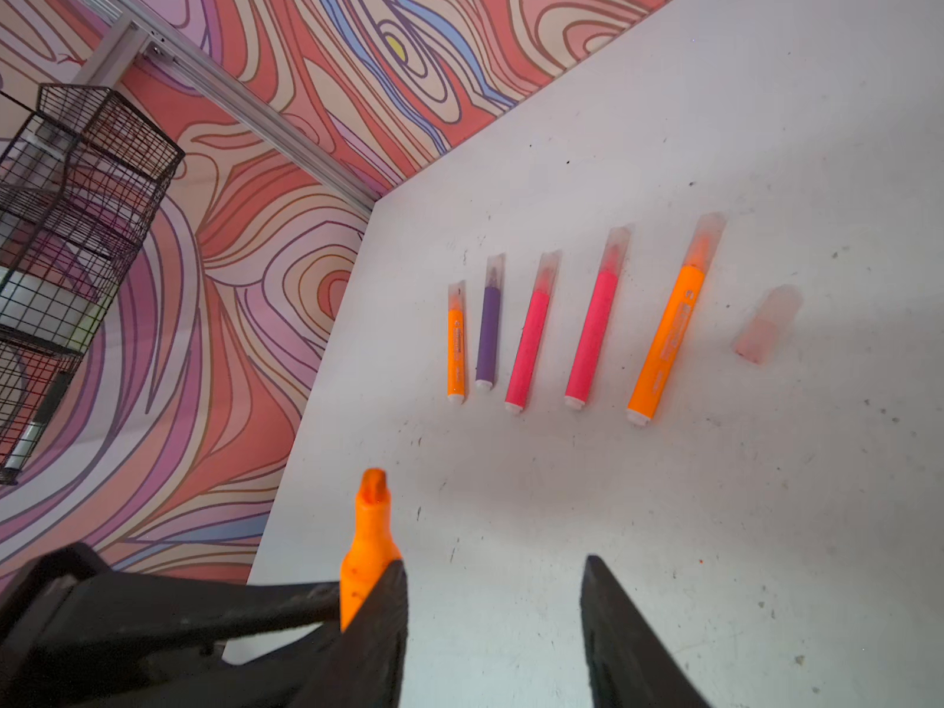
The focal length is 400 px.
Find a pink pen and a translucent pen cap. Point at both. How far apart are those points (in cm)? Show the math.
Pink pen: at (586, 357), depth ~ 28.1 cm
Translucent pen cap: at (712, 222), depth ~ 25.9 cm
Difference in the image plane ~ 11.3 cm
Depth difference = 28.1 - 25.9 = 2.2 cm
Total distance = sqrt(difference in the image plane**2 + depth difference**2) = sqrt(11.3**2 + 2.2**2) = 11.5 cm
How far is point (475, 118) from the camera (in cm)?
58.1
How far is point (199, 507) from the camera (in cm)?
55.7
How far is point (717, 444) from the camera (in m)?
0.21
